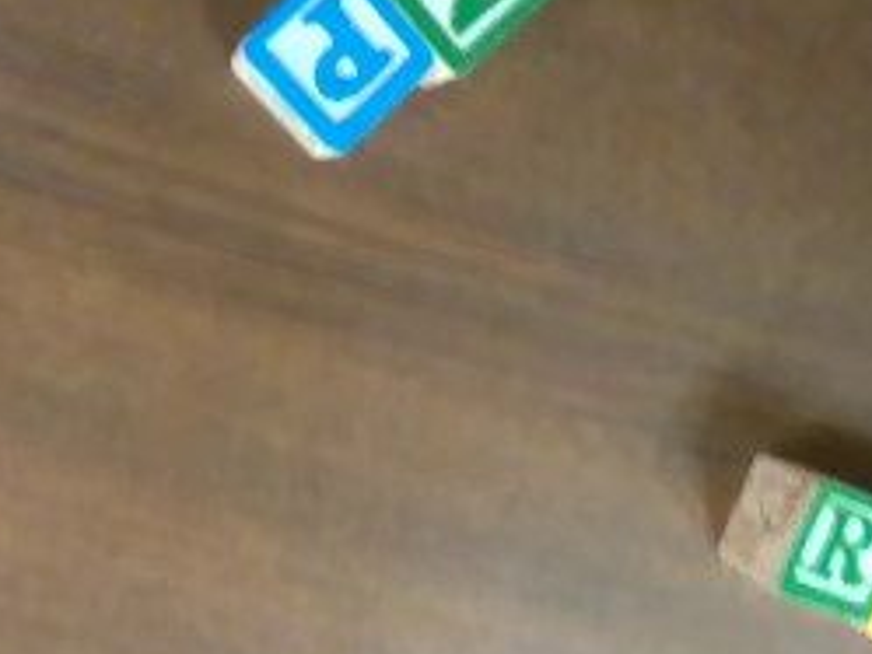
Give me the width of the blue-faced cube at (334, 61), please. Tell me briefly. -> From the image, the width of the blue-faced cube at (334, 61) is estimated at 33 millimetres.
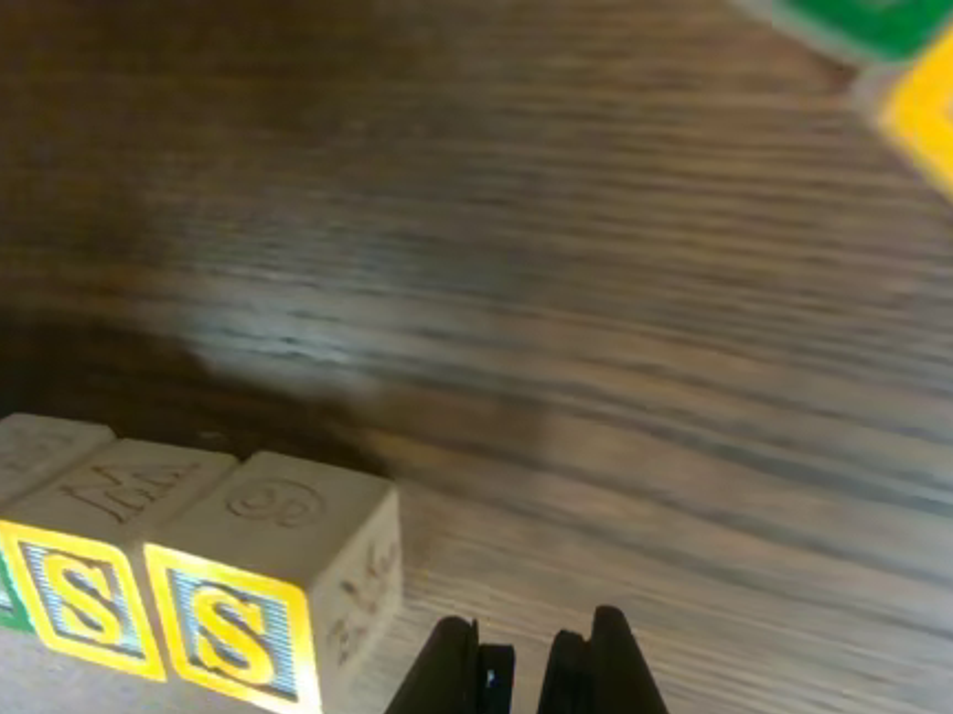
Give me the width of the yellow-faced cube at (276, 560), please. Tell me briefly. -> From the image, the width of the yellow-faced cube at (276, 560) is estimated at 45 millimetres.
